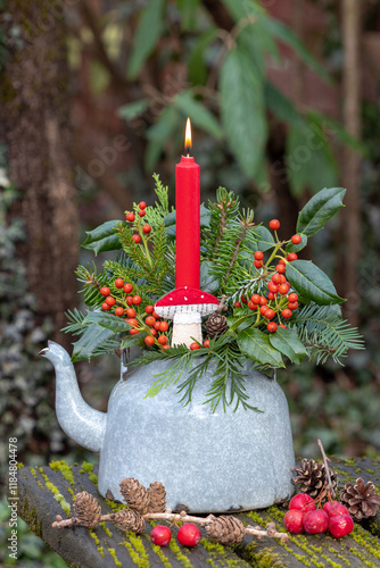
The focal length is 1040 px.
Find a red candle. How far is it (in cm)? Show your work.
Pixel: (187, 218)
Opposite edges: (187, 284), (189, 120)
Apparent size = √((189 - 187)² + (284 - 120)²) = 164 px
Real size ≈ 16.9 cm
Distance from the camera = focal length · real size / apparent size = 1040 · 16.9 / 164 = 107.2 cm
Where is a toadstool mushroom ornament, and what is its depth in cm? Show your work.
Pixel: (186, 312)
Opposite edges: (174, 345), (195, 287)
Apparent size = √((195 - 174)² + (345 - 287)²) = 62 px
Real size ≈ 6.3 cm
Distance from the camera = focal length · real size / apparent size = 1040 · 6.3 / 62 = 105.7 cm
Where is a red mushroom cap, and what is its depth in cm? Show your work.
Pixel: (186, 302)
Opposite edges: (155, 306), (217, 300)
Apparent size = √((217 - 155)² + (306 - 300)²) = 62 px
Real size ≈ 6.4 cm
Distance from the camera = focal length · real size / apparent size = 1040 · 6.4 / 62 = 107.4 cm
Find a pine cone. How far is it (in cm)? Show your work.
Pixel: (313, 477)
Opposite edges: (292, 468), (337, 484)
Apparent size = √((337 - 292)² + (484 - 468)²) = 48 px
Real size ≈ 5.0 cm
Distance from the camera = focal length · real size / apparent size = 1040 · 5.0 / 48 = 108.3 cm
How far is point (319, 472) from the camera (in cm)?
109.6
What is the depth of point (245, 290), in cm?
108.1
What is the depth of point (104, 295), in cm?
110.9
